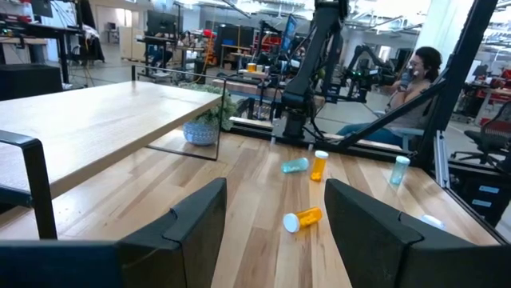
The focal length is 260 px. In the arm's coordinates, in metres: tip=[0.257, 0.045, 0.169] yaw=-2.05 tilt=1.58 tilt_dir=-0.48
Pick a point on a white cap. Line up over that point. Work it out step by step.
White cap: at (291, 222)
Where the gripper would land: below the picture
Gap right in the picture ≈ 0.063 m
Gap up in the picture ≈ 0.226 m
Picture right, in the arm's axes = (cos(yaw), sin(yaw)) = (cos(-2.05), sin(-2.05)) = (-0.461, -0.887)
Picture up, in the arm's axes = (-sin(yaw), cos(yaw)) = (0.887, -0.461)
Move = gap right · picture right + gap up · picture up = 0.063 · (-0.461, -0.887) + 0.226 · (0.887, -0.461) = (0.171, -0.160) m
Target = tip + move = (0.257, 0.045) + (0.171, -0.160) = (0.428, -0.115) m
Length of the move = √(0.171² + (-0.160)²) = 0.234 m
Already lined up (within 0.02 m)? 0.234 ≥ 0.02, so no
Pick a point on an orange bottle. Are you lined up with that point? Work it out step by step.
Orange bottle: at (322, 155)
Where the gripper would land: below the picture
Gap right in the picture ≈ 0.142 m
Gap up in the picture ≈ 0.406 m
Picture right, in the arm's axes = (cos(yaw), sin(yaw)) = (cos(-2.05), sin(-2.05)) = (-0.461, -0.887)
Picture up, in the arm's axes = (-sin(yaw), cos(yaw)) = (0.887, -0.461)
Move = gap right · picture right + gap up · picture up = 0.142 · (-0.461, -0.887) + 0.406 · (0.887, -0.461) = (0.295, -0.313) m
Target = tip + move = (0.257, 0.045) + (0.295, -0.313) = (0.552, -0.268) m
Length of the move = √(0.295² + (-0.313)²) = 0.430 m
Lined up (within 0.02 m)? 0.430 ≥ 0.02, so no
